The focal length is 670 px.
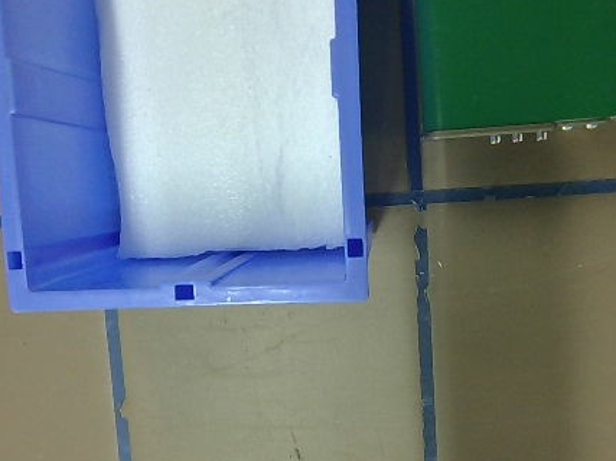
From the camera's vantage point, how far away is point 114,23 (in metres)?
0.474

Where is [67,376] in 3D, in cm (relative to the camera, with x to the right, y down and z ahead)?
(-18.9, 11.6, 53.4)

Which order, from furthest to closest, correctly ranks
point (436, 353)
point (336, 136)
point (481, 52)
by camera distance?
point (436, 353), point (336, 136), point (481, 52)

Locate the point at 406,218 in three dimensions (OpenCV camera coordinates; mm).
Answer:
(73, -9, 492)

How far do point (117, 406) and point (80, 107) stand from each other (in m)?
0.234

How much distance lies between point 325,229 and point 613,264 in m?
0.213

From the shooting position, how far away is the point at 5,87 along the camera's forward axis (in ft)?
1.243

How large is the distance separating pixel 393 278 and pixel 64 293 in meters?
0.231

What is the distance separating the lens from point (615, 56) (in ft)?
1.301

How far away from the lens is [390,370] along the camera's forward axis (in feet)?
1.650

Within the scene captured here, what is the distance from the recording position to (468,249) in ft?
1.602

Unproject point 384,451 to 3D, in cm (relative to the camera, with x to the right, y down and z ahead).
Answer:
(5.9, 17.2, 50.8)

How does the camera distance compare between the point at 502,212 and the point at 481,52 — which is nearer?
the point at 481,52

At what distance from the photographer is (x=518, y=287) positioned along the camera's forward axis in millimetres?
486

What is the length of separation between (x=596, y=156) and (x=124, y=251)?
34.4cm

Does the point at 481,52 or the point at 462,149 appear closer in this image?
the point at 481,52

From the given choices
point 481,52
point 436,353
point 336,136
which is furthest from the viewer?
point 436,353

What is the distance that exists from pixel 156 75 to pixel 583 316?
1.153 ft

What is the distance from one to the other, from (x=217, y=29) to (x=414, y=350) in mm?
270

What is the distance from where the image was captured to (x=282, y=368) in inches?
20.18

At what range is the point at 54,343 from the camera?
53.3 centimetres

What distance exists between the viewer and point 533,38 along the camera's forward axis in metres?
0.402

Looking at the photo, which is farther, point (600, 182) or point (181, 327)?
point (181, 327)
